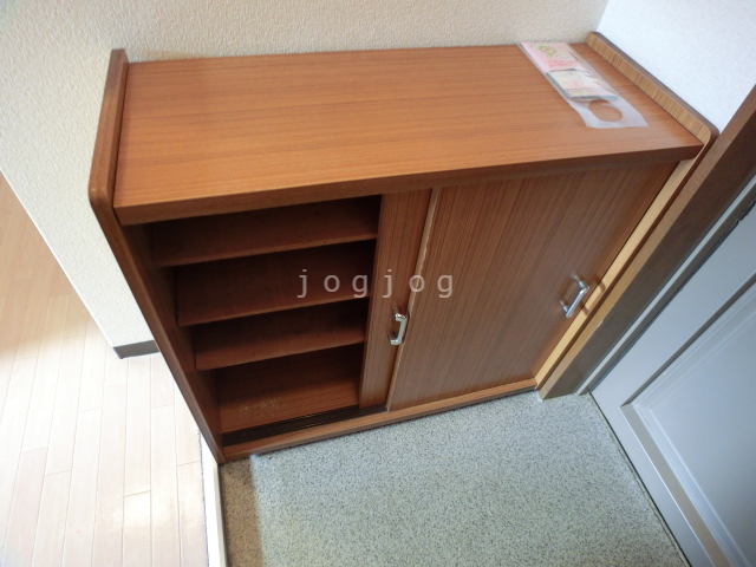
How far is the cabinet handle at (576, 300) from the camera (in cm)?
113.9
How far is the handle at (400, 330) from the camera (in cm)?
107.1
